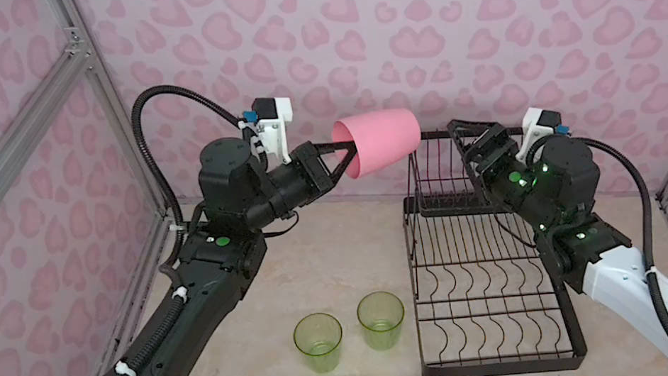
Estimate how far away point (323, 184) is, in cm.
66.2
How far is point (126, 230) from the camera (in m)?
1.139
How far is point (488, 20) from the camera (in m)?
0.948
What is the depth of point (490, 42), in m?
0.987
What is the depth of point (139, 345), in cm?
49.2
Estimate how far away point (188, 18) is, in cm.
93.8
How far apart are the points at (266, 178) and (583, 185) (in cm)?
38.0
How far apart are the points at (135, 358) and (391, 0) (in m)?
0.731
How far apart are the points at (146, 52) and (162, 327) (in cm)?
68.4
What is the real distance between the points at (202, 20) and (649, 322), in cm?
86.3
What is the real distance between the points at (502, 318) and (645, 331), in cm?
45.7
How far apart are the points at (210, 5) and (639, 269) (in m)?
0.809
